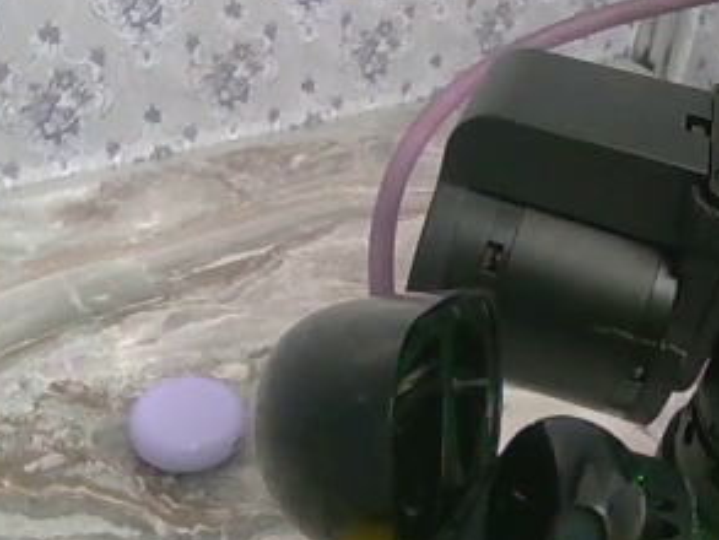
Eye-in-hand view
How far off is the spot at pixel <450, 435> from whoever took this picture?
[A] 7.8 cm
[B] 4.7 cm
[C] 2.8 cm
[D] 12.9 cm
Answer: A
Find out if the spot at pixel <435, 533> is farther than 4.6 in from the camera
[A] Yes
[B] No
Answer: B
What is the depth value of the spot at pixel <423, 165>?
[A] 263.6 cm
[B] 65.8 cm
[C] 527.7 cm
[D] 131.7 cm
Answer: B
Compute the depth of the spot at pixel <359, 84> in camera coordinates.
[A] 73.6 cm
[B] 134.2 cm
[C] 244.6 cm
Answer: A
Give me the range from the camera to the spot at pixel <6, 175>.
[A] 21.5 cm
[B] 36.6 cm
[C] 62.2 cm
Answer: C
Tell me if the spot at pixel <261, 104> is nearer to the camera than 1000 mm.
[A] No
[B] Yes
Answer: B
